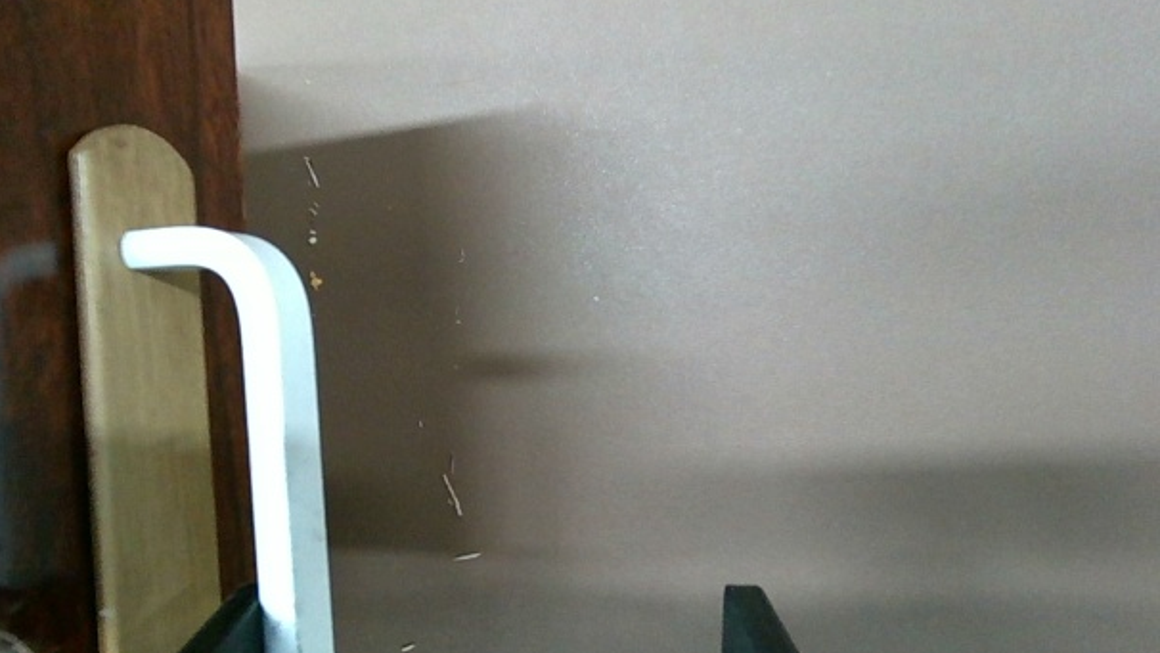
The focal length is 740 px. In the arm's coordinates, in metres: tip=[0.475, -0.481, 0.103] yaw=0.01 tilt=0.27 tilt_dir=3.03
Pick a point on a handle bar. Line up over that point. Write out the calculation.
Handle bar: at (290, 431)
Going straight down, the gripper lands at: (606, 476)
Gap right in the picture ≈ -0.027 m
Gap up in the picture ≈ 0.045 m
Picture right, in the arm's axes = (cos(yaw), sin(yaw)) = (cos(0.01), sin(0.01)) = (1.000, 0.010)
Picture up, in the arm's axes = (-sin(yaw), cos(yaw)) = (-0.010, 1.000)
Move = gap right * picture right + gap up * picture up = -0.027 * (1.000, 0.010) + 0.045 * (-0.010, 1.000) = (-0.027, 0.045) m
Target = tip + move = (0.475, -0.481) + (-0.027, 0.045) = (0.448, -0.436) m
Distance to move = sqrt((-0.027)^2 + 0.045^2) = 0.052 m
Lined up to begin with (within 0.02 m)? 0.052 >= 0.02, so no
